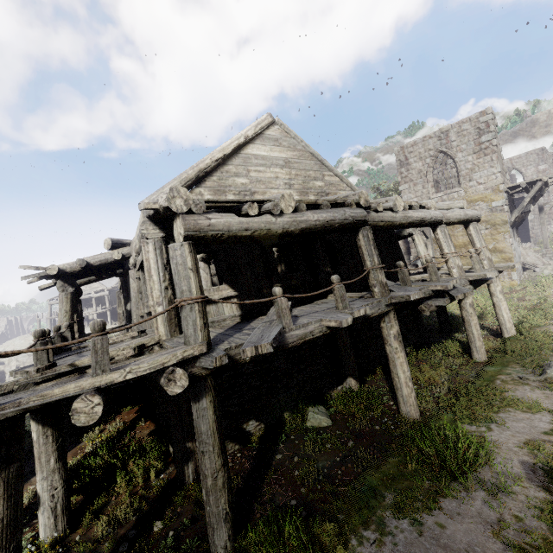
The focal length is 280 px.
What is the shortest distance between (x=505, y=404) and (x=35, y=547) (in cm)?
912

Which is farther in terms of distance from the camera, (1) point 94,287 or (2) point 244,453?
(1) point 94,287

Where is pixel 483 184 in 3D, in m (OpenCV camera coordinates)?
(13.38, -5.95, 17.88)

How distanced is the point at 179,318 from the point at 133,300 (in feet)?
16.1

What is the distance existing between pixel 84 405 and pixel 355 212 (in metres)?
6.20

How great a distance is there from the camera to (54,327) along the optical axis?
747 centimetres

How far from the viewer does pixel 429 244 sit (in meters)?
19.0

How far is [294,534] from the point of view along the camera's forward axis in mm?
3629

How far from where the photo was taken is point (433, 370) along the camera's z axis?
881 centimetres

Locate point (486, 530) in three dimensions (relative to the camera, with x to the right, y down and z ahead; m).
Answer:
(2.64, 3.19, 3.48)

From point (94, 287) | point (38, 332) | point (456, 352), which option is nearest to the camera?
point (38, 332)

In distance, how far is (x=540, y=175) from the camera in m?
33.0

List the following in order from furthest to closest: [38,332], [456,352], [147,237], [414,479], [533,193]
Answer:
[533,193], [456,352], [147,237], [38,332], [414,479]

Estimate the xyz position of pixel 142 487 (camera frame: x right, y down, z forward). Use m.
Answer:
(-2.76, 4.34, 5.68)

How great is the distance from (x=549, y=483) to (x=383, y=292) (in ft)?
13.0

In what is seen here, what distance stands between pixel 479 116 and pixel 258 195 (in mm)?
18037

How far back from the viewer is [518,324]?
11.3 meters

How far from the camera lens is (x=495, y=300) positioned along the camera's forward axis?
10375 mm

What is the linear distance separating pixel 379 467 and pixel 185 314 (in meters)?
4.41

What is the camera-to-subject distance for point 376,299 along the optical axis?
652 centimetres

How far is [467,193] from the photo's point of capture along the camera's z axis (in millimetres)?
18531

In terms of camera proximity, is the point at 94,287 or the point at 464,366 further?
the point at 94,287

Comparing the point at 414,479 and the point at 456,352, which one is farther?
the point at 456,352
